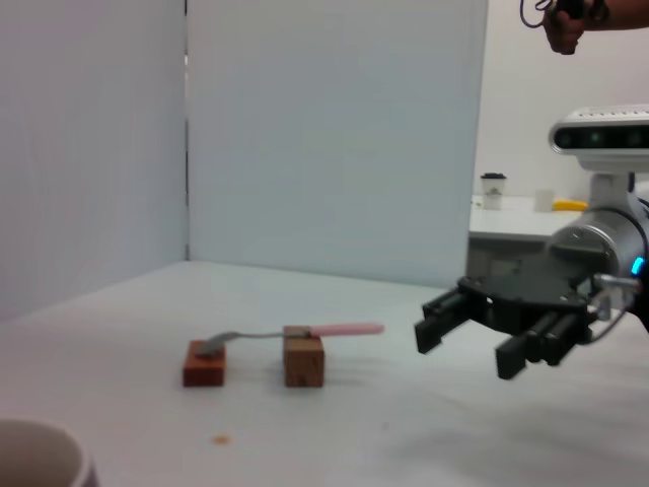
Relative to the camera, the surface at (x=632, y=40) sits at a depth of one hundred eighty centimetres.
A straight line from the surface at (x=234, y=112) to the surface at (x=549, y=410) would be fifty-six centimetres long.
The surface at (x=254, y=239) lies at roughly eighty-seven centimetres from the camera.
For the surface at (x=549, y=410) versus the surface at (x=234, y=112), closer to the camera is the surface at (x=549, y=410).
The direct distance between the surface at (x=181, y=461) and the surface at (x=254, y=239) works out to fifty-three centimetres.
